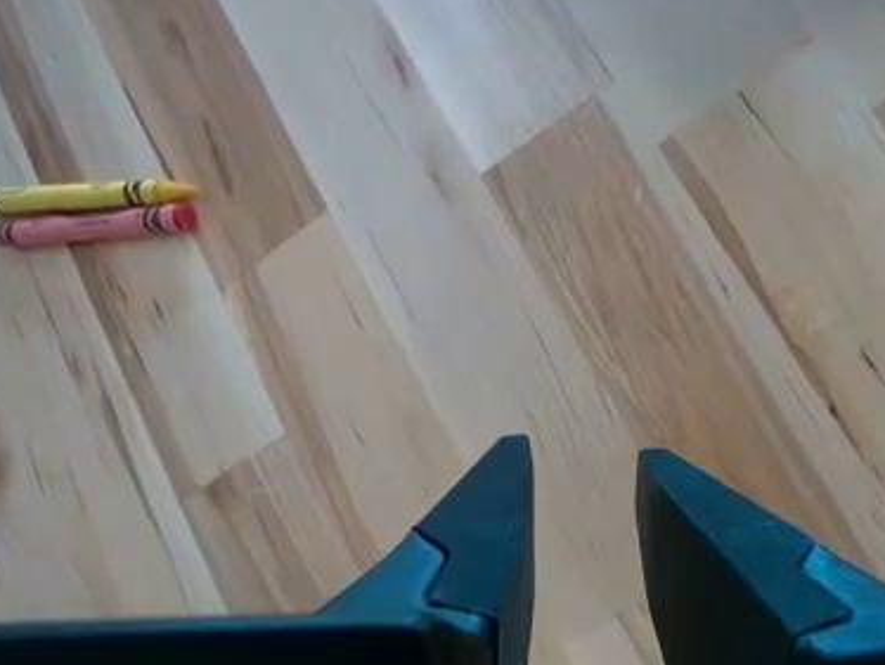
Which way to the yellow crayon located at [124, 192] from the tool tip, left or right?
left
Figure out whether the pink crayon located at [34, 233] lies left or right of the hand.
left
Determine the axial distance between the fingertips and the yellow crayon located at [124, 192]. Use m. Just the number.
0.146
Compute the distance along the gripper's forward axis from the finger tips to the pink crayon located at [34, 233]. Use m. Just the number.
0.153
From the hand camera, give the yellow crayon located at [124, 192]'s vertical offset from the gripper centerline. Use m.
up 0.016
